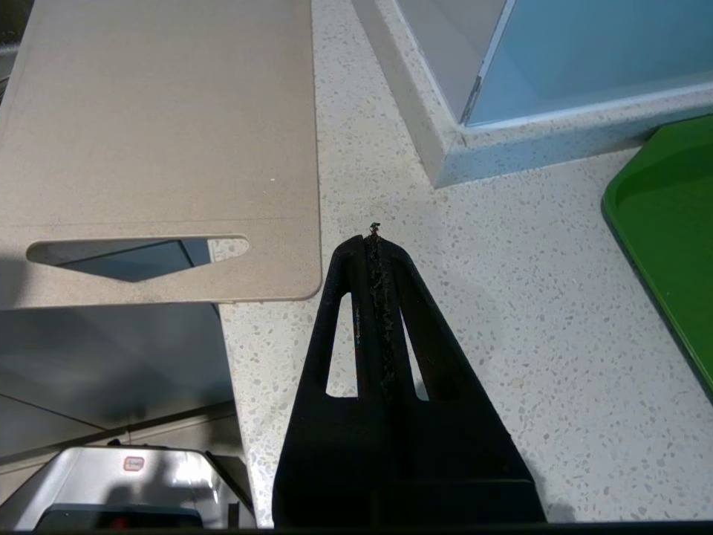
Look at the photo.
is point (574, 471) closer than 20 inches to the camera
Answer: Yep.
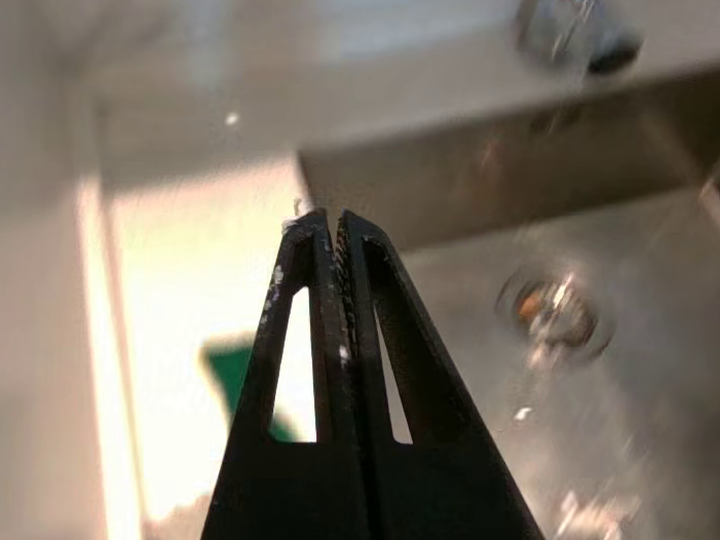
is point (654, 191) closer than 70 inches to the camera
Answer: Yep.
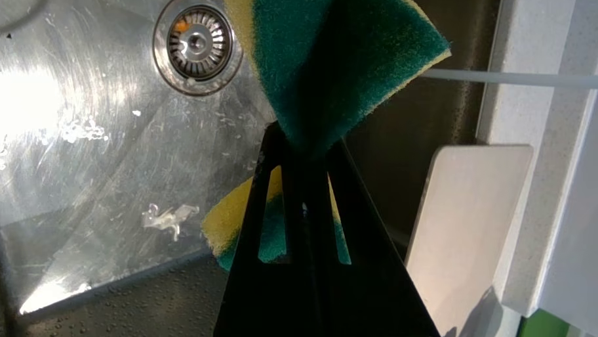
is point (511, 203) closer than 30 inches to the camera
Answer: Yep.
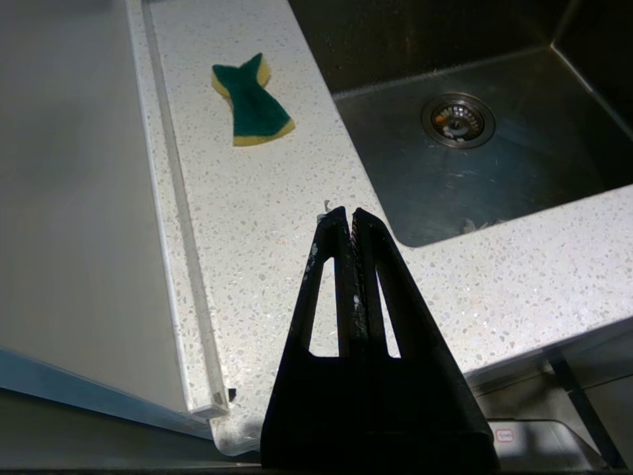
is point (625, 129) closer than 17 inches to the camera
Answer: Nope.
